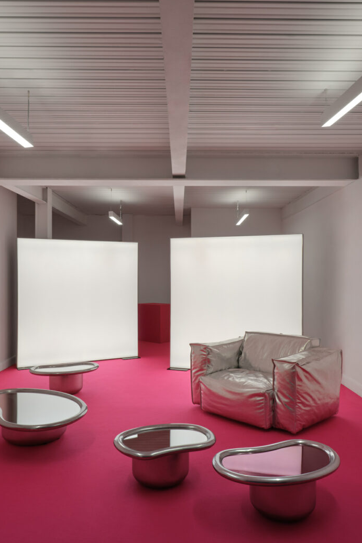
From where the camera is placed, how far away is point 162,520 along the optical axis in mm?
2581

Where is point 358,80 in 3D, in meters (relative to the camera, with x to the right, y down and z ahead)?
(1.23, -1.32, 2.86)

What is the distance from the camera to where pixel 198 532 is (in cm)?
246

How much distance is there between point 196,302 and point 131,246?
183cm

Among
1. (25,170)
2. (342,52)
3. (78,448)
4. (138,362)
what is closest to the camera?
(342,52)

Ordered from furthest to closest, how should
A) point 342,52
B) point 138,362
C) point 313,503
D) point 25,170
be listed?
1. point 138,362
2. point 25,170
3. point 342,52
4. point 313,503

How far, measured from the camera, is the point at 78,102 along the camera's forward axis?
3951 millimetres

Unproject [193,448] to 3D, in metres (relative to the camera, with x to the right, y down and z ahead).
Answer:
(0.09, 1.25, 2.85)

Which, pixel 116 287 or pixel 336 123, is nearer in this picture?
pixel 336 123

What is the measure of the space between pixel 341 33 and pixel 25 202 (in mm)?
8015

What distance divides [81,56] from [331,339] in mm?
5519

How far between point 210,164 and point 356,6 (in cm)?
310

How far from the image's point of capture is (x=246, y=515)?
8.68ft

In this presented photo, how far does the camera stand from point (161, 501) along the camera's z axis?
2813mm

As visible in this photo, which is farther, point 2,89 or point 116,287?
point 116,287

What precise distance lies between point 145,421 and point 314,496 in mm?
2131

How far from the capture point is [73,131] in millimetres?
4743

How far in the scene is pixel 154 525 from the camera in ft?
8.27

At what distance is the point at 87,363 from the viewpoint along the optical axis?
5.60 meters

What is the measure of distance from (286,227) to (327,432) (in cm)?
615

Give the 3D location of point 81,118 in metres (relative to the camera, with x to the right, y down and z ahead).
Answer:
(-1.06, -1.64, 4.34)

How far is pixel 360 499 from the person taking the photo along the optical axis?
286 centimetres

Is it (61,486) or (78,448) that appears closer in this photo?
(61,486)
